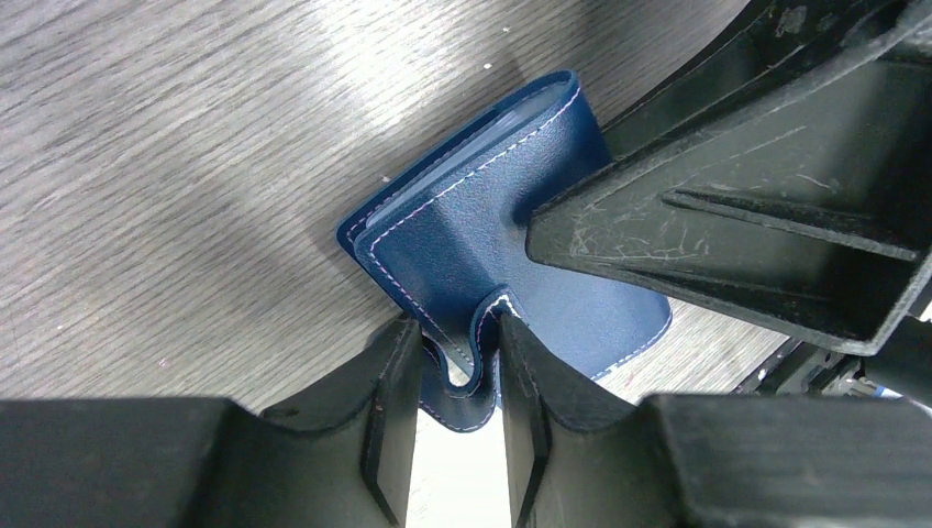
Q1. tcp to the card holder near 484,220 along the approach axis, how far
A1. 0.012 m

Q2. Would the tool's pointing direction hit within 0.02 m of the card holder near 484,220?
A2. No

